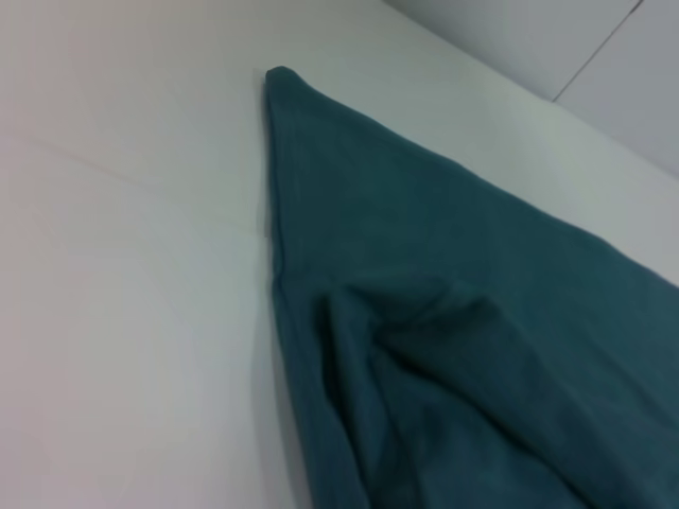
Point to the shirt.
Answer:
(456, 319)

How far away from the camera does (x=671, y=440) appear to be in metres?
0.41

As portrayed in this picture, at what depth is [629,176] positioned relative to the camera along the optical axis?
0.86 m

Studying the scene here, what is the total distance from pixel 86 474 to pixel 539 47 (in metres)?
0.82

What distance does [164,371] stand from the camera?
0.804 ft

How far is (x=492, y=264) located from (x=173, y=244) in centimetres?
24.6

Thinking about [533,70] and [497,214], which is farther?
[533,70]

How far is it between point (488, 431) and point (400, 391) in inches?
2.06

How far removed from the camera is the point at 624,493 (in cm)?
33.2

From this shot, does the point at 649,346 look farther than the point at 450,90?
No

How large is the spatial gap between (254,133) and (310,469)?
0.23 metres

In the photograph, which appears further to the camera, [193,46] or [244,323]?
[193,46]

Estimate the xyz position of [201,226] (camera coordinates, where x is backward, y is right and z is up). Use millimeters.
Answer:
(-317, -64, 16)

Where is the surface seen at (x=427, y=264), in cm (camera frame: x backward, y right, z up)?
(-40.7, 6.0, -0.4)

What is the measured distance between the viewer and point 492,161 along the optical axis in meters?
0.61

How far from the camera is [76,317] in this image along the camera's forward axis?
0.24 metres

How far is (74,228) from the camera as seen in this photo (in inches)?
10.70

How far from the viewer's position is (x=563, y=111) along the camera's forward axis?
2.988 ft
